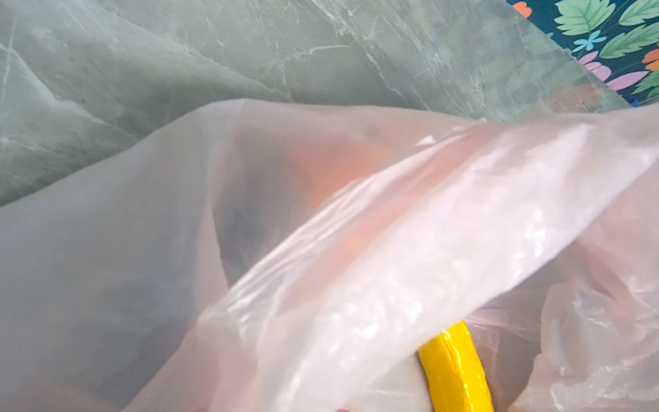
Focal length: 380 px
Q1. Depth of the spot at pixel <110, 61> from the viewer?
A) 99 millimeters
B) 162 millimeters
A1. B)

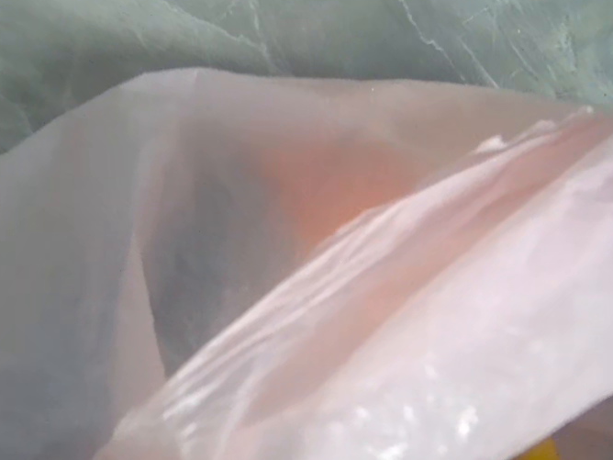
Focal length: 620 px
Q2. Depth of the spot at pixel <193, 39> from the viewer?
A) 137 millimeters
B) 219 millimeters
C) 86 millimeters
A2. B)

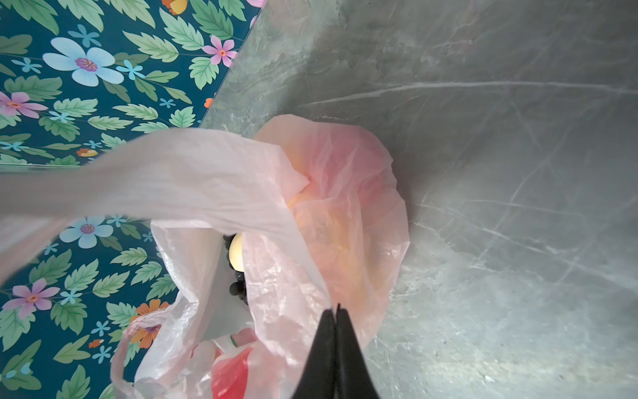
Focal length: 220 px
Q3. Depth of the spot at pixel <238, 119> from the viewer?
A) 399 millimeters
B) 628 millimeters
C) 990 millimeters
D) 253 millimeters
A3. A)

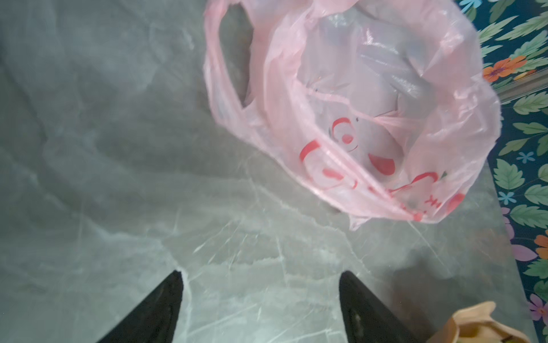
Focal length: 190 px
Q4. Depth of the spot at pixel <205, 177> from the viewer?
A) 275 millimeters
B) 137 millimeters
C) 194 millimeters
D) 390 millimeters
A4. C)

